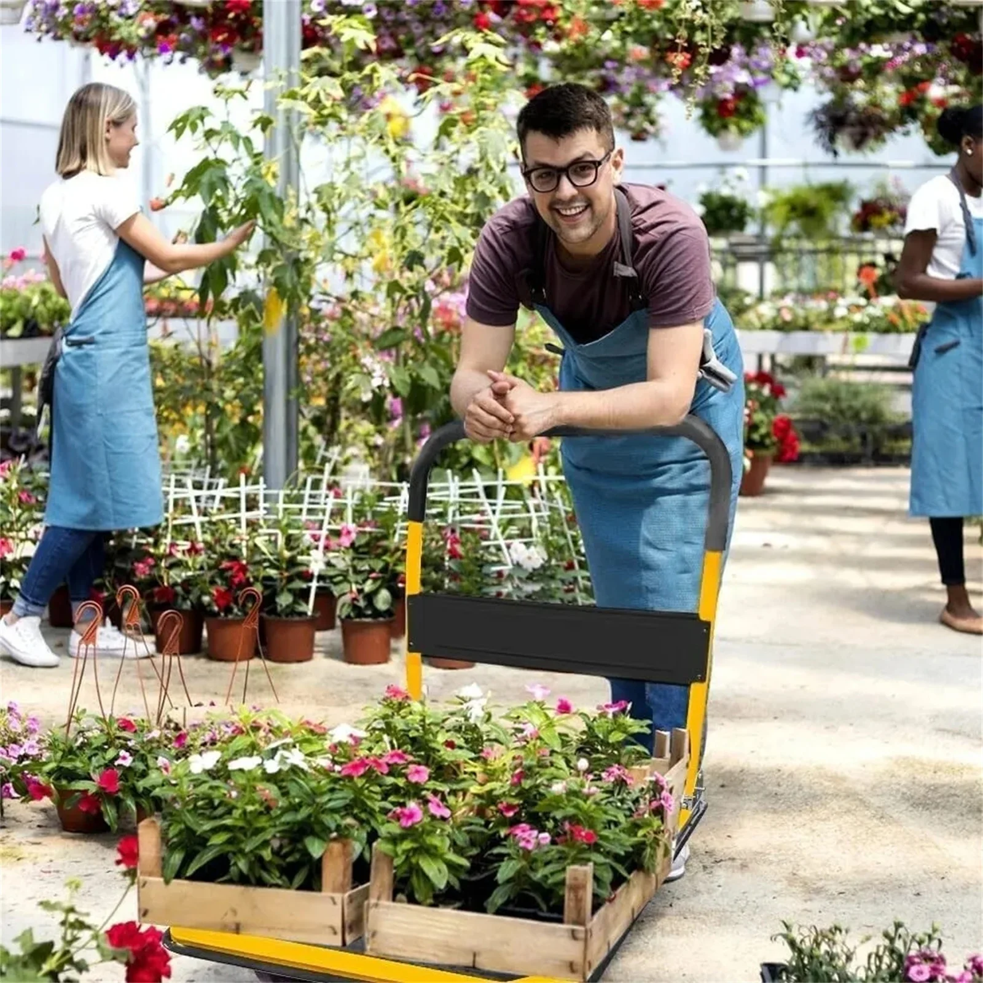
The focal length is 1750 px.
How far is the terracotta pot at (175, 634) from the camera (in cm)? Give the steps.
Edge pixels: (153, 630), (203, 630)
Actual size ~ 14.4 cm
Size in the image = 203 - 153 = 50 px
Depth = focal length * actual size / size in the image = 1750 * 14.4 / 50 = 504.0 cm
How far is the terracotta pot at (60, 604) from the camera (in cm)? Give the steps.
Edge pixels: (63, 585), (65, 628)
Actual size ~ 13.4 cm
Size in the image = sqrt((65 - 63)**2 + (628 - 585)**2) = 43 px
Depth = focal length * actual size / size in the image = 1750 * 13.4 / 43 = 545.3 cm
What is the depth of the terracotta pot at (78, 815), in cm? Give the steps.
Edge pixels: (55, 789), (107, 831)
Actual size ~ 13.5 cm
Size in the image = sqrt((107 - 55)**2 + (831 - 789)**2) = 67 px
Depth = focal length * actual size / size in the image = 1750 * 13.5 / 67 = 352.6 cm
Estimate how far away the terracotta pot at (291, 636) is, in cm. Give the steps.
Edge pixels: (261, 635), (315, 635)
Actual size ~ 15.3 cm
Size in the image = 315 - 261 = 54 px
Depth = focal length * actual size / size in the image = 1750 * 15.3 / 54 = 495.8 cm
